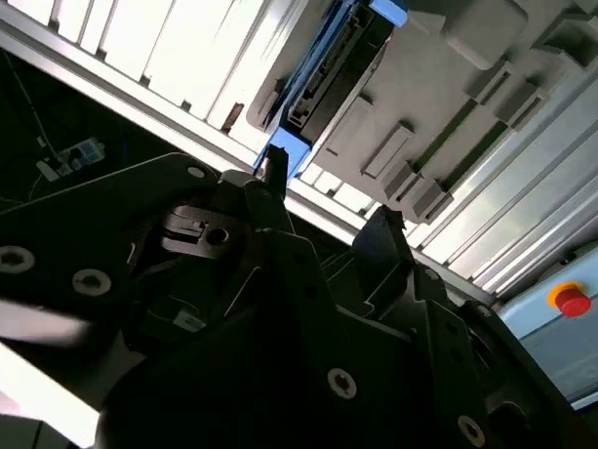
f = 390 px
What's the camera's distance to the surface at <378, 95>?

The surface at <378, 95> is at a depth of 32.8 cm.

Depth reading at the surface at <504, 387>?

The distance from the camera to the surface at <504, 387> is 9.6 cm.

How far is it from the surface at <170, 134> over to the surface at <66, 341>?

The estimated distance from the surface at <66, 341> to the surface at <170, 134> is 32.6 cm.

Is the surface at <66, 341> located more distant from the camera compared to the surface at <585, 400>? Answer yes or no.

no

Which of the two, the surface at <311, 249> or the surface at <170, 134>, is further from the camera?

Given the surface at <311, 249> and the surface at <170, 134>, the farther one from the lens is the surface at <170, 134>.

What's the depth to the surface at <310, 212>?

From the lens, the surface at <310, 212> is about 40.0 cm away.

